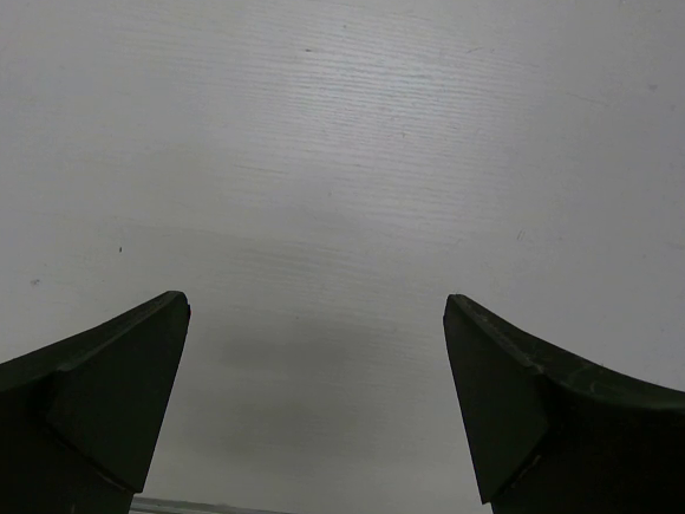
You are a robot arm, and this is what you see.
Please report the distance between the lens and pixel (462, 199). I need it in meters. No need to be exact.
About 0.29 meters
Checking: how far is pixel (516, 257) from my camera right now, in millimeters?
About 294 millimeters
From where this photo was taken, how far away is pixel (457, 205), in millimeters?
About 288 millimeters
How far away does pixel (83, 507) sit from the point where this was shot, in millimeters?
About 90 millimeters
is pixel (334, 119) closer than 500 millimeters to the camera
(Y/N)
Y
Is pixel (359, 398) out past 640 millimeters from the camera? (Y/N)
N
